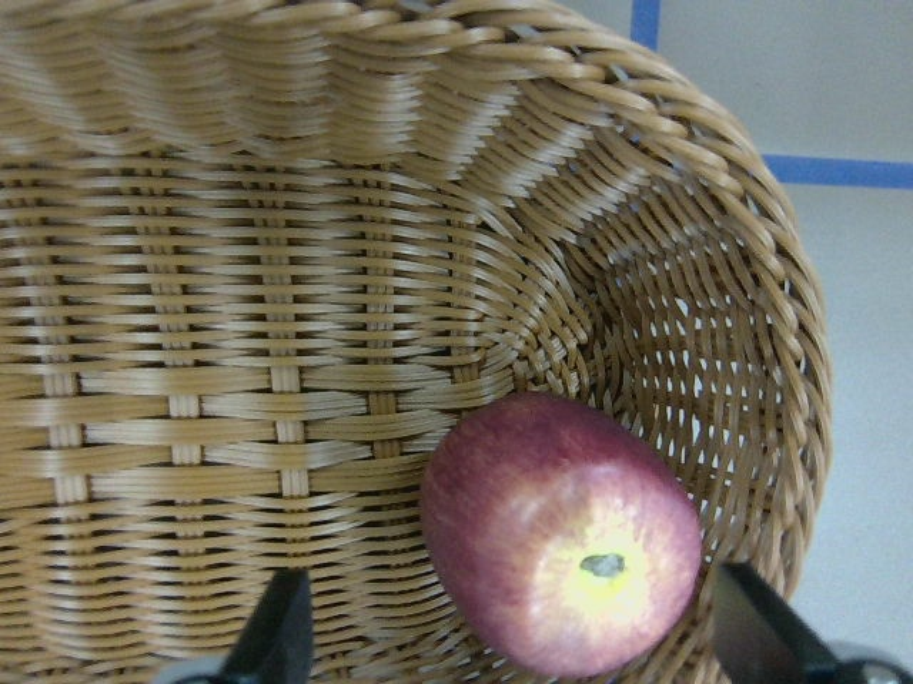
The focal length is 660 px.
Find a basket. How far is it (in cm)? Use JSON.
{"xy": [305, 228], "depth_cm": 20.2}
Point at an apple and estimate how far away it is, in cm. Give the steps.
Pixel: (562, 530)
Opposite edges: (478, 411), (640, 654)
Size in pixels = √((640 - 478)² + (654 - 411)²) = 292 px
Physical size ≈ 7.9 cm
Depth = focal length · physical size / size in pixels = 660 · 7.9 / 292 = 17.9 cm
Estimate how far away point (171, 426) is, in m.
0.200
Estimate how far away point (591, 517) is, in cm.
16.6
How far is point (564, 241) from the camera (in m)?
0.223
